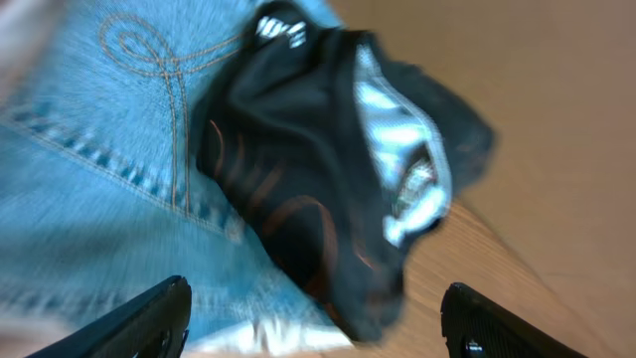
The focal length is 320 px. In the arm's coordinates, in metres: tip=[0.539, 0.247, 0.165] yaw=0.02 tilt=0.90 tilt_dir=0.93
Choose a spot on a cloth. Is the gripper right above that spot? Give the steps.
Cloth: pixel (341, 142)
Going straight down, the gripper lands at: (201, 271)
Gap right in the image ≈ 0.056 m
Gap up in the image ≈ 0.072 m
Image right, in the arm's axes = (cos(yaw), sin(yaw)) = (cos(0.02), sin(0.02)) = (1.000, 0.020)
Image up, in the arm's axes = (-sin(yaw), cos(yaw)) = (-0.020, 1.000)
Move = gap right * image right + gap up * image up = 0.056 * (1.000, 0.020) + 0.072 * (-0.020, 1.000) = (0.055, 0.073) m
Goal = tip + move = (0.539, 0.247) + (0.055, 0.073) = (0.594, 0.320) m
Length of the move = sqrt(0.055^2 + 0.073^2) = 0.091 m
Lined up (within 0.02 m)? 0.091 >= 0.02, so no
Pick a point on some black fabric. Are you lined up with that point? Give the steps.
Black fabric: pixel (285, 157)
Going straight down, the gripper lands at: (201, 271)
Gap right in the image ≈ 0.028 m
Gap up in the image ≈ 0.061 m
Image right, in the arm's axes = (cos(yaw), sin(yaw)) = (cos(0.02), sin(0.02)) = (1.000, 0.020)
Image up, in the arm's axes = (-sin(yaw), cos(yaw)) = (-0.020, 1.000)
Move = gap right * image right + gap up * image up = 0.028 * (1.000, 0.020) + 0.061 * (-0.020, 1.000) = (0.027, 0.062) m
Goal = tip + move = (0.539, 0.247) + (0.027, 0.062) = (0.566, 0.309) m
Length of the move = sqrt(0.027^2 + 0.062^2) = 0.068 m
Lined up (within 0.02 m)? 0.068 >= 0.02, so no
